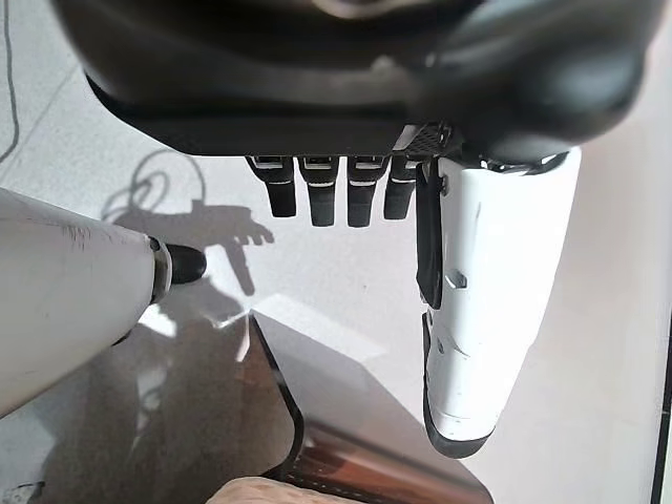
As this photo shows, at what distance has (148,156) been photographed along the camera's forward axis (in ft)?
1.75

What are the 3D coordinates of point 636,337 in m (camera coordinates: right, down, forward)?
(1.048, 0.330, 1.207)

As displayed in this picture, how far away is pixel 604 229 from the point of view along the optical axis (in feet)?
3.88

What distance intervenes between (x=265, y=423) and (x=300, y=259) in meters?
0.29

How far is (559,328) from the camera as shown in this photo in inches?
41.96

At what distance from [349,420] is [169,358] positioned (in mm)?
343

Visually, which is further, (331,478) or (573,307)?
(573,307)

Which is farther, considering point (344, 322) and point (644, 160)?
point (644, 160)

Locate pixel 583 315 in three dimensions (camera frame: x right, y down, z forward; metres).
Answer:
(0.786, 0.230, 1.113)

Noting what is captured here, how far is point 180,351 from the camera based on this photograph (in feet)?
1.74

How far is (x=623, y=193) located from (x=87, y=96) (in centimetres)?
158.0

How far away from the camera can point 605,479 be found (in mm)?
1098

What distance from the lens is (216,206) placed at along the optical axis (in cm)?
58.2

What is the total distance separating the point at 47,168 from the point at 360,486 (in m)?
0.56

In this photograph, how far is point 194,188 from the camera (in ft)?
1.85

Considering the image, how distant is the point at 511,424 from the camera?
0.94 metres

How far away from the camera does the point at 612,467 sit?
1116mm

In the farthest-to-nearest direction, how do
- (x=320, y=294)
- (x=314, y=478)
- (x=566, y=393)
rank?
(x=566, y=393) → (x=320, y=294) → (x=314, y=478)

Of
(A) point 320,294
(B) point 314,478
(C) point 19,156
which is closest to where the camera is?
(B) point 314,478

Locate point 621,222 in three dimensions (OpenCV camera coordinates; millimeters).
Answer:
(997, -85, 1218)

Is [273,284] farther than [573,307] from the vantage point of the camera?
No

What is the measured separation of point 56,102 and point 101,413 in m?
0.45

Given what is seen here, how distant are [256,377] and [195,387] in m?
0.10
